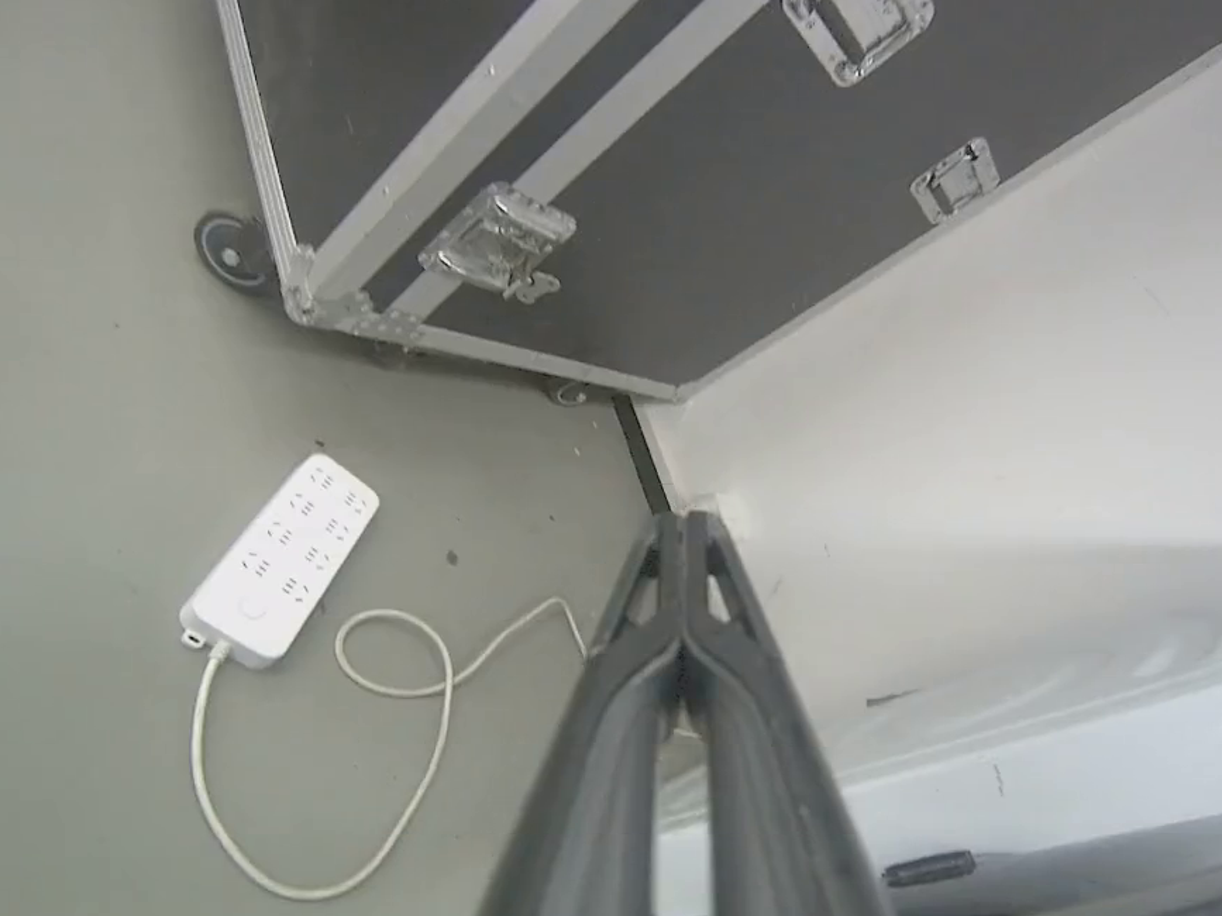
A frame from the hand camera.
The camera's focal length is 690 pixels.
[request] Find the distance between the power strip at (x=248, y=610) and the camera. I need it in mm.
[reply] ~649 mm
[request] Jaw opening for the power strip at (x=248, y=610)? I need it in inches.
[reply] ~3.9 in
